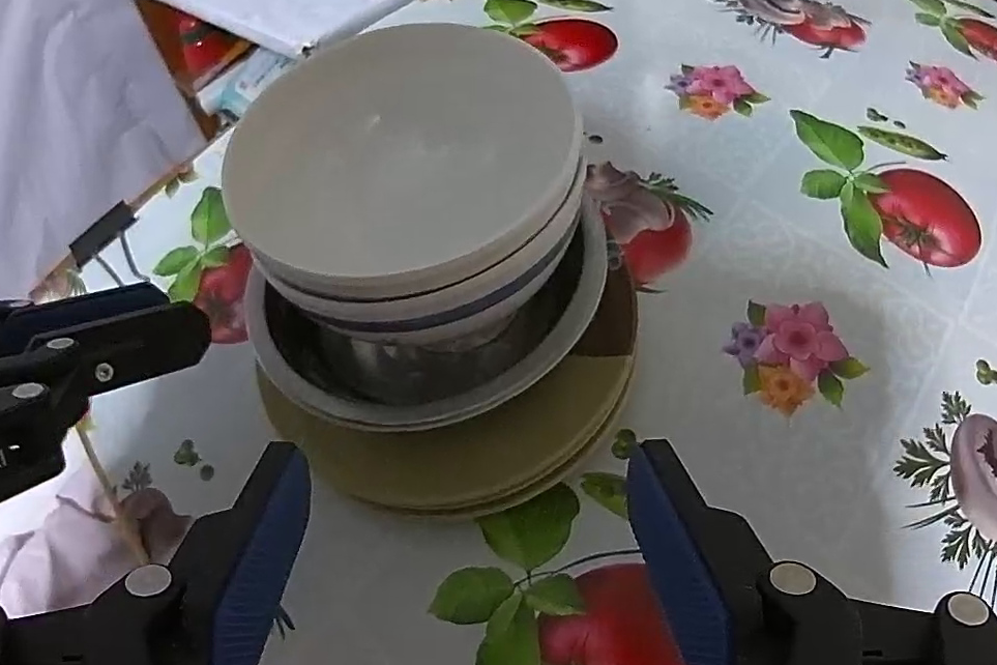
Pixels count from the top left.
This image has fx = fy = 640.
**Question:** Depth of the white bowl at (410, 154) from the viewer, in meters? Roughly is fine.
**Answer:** 0.19 meters

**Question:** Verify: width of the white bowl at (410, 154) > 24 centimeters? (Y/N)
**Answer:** N

